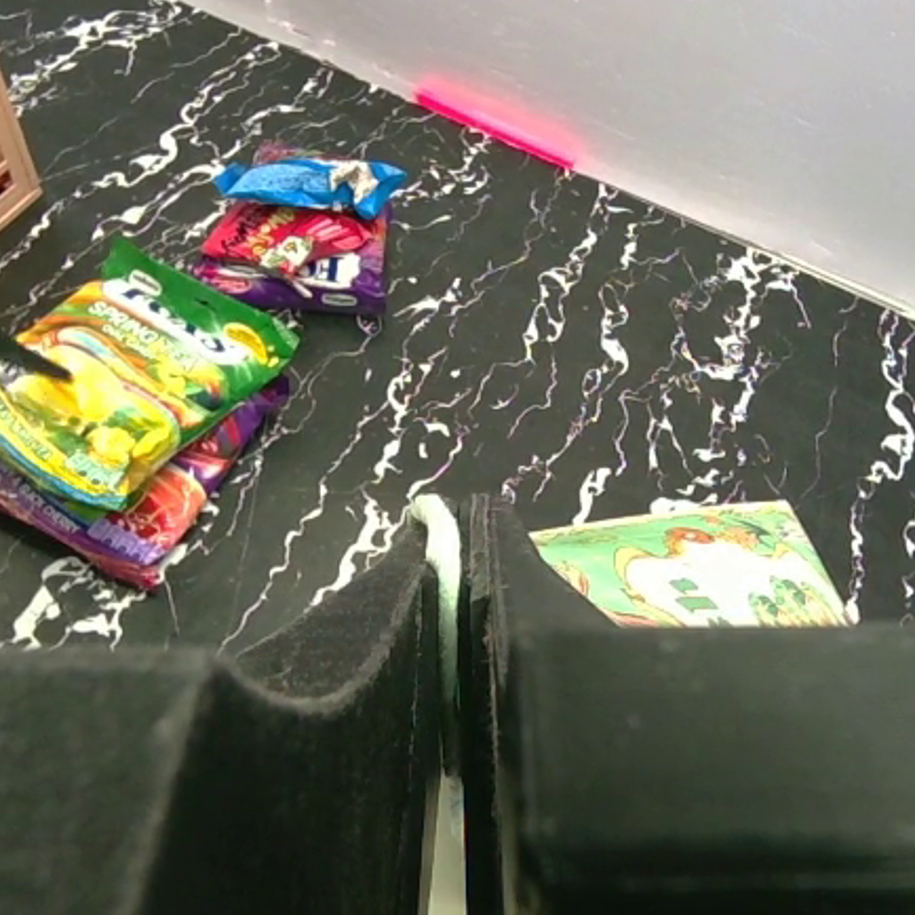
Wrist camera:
Q: Moving a pointer leftward across the image, is the blue packet at [302, 182] reached after the yellow-green snack packet at [161, 355]?
A: no
Q: Counting items across the picture from one side, which side, right or left, should you count from for the yellow-green snack packet at [161, 355] to be counted before the blue packet at [302, 182]?
A: left
